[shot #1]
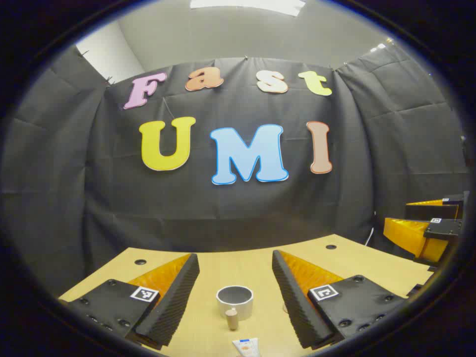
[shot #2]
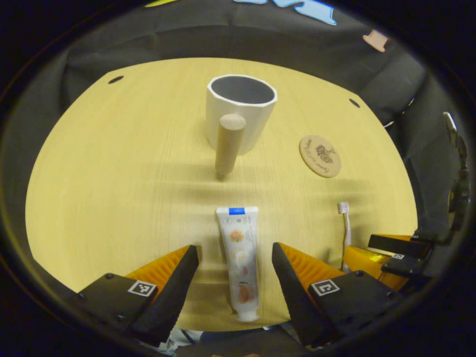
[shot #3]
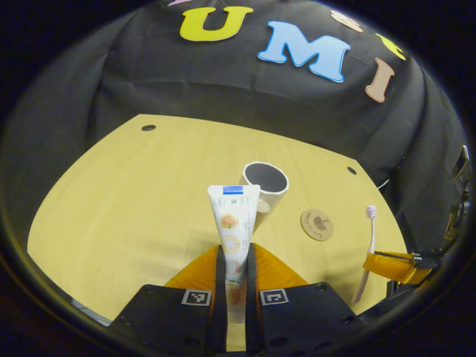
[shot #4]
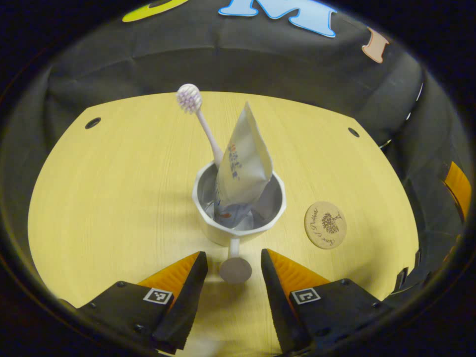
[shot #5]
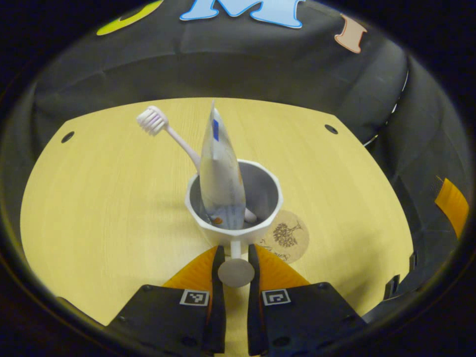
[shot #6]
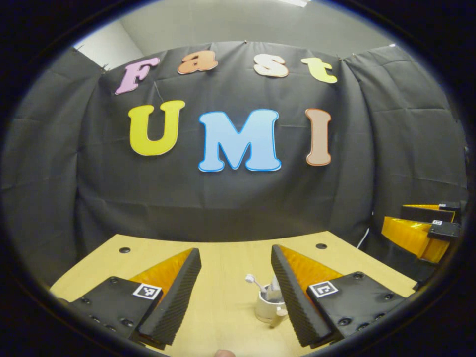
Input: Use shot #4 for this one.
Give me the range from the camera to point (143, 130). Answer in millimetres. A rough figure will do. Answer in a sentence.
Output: From the lens, point (143, 130) is about 304 mm away.
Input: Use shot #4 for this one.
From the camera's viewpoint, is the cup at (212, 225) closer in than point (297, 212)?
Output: Yes.
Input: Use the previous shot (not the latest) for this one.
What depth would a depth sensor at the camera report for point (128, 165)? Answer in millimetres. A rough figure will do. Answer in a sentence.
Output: Point (128, 165) appears at a camera distance of 255 mm.
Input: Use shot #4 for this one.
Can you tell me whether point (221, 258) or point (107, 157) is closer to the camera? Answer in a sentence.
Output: Comparing how far point (221, 258) and point (107, 157) are from the camera, the nearer is point (221, 258).
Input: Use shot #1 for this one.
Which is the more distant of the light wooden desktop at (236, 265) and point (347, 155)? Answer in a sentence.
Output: Of the light wooden desktop at (236, 265) and point (347, 155), the one farther from the camera is point (347, 155).
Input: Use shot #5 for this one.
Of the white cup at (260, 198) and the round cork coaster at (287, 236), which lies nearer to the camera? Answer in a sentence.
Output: In the comparison between the white cup at (260, 198) and the round cork coaster at (287, 236), the closer to the camera is the white cup.
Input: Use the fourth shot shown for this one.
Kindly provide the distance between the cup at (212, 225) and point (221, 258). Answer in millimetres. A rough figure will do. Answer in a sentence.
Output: The distance separating the cup at (212, 225) and point (221, 258) is roughly 110 mm.
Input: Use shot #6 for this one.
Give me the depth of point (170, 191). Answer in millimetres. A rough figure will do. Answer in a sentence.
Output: Point (170, 191) has a depth from the camera of 702 mm.
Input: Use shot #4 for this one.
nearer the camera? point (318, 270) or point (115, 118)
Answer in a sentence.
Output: Between point (318, 270) and point (115, 118), the one closer to the camera is point (318, 270).
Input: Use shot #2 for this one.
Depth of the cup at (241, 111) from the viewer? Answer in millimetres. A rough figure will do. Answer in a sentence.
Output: The z-distance from the camera to the cup at (241, 111) is 164 mm.
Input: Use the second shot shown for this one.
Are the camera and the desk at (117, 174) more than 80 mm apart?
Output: Yes.
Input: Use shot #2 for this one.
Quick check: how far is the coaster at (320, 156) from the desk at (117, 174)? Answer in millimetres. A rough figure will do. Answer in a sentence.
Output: A string stretched from the coaster at (320, 156) to the desk at (117, 174) would measure 352 mm.
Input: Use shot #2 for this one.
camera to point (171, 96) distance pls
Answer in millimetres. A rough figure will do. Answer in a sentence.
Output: The depth of point (171, 96) is 276 mm.
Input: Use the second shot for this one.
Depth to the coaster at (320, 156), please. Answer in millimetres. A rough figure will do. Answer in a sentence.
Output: The distance from the camera to the coaster at (320, 156) is 269 mm.
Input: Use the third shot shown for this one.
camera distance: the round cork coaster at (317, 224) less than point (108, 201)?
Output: No.
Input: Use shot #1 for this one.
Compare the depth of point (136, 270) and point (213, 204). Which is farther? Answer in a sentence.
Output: Between point (136, 270) and point (213, 204), the more distant from the lens is point (213, 204).
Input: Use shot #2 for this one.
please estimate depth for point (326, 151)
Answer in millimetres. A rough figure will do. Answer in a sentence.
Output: Looking through the camera, point (326, 151) is about 279 mm away.
